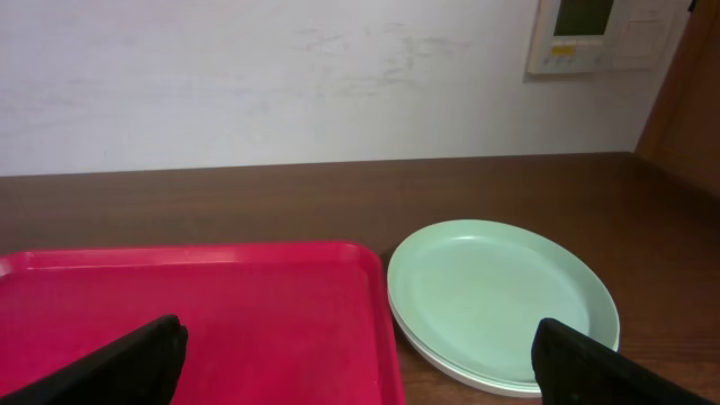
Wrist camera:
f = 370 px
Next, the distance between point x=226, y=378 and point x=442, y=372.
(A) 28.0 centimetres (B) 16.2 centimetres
B

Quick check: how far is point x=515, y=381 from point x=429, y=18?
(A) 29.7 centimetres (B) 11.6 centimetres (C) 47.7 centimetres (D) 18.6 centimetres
C

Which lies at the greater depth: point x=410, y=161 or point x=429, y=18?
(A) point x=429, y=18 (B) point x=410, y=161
B

